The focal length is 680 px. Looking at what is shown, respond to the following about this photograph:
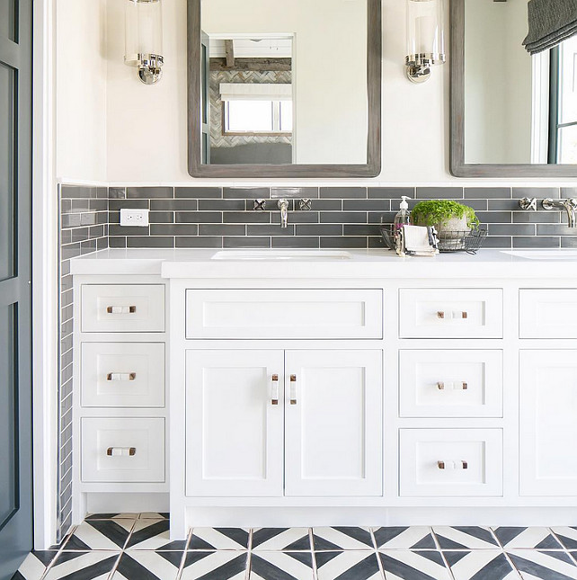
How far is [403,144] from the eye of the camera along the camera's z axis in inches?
111

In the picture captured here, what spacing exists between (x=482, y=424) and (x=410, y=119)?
1295mm

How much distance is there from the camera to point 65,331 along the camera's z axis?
226 centimetres

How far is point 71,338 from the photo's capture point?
92.1 inches

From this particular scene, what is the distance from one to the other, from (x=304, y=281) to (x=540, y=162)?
4.06 feet

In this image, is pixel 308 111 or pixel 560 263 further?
pixel 308 111

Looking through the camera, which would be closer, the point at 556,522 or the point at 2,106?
the point at 2,106

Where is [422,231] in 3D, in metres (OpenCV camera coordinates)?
(0.49, -0.21, 2.45)

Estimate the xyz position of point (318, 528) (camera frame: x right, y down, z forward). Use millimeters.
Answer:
(104, 821, 2332)

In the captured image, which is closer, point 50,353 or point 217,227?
point 50,353

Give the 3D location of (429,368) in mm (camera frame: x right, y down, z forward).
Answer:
(468, 260, 2250)

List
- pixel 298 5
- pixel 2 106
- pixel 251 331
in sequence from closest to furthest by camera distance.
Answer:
pixel 2 106, pixel 251 331, pixel 298 5

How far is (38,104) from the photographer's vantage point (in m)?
2.09

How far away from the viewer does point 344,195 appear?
2.83 m

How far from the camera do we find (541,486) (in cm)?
227

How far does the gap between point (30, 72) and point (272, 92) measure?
1.01m

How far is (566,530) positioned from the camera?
7.60 ft

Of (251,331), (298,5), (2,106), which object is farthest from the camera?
(298,5)

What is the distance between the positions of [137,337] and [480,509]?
4.36ft

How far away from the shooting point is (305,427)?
226 centimetres

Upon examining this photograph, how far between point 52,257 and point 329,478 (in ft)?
3.82

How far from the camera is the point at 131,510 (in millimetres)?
2453

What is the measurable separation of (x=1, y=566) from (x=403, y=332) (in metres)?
1.39
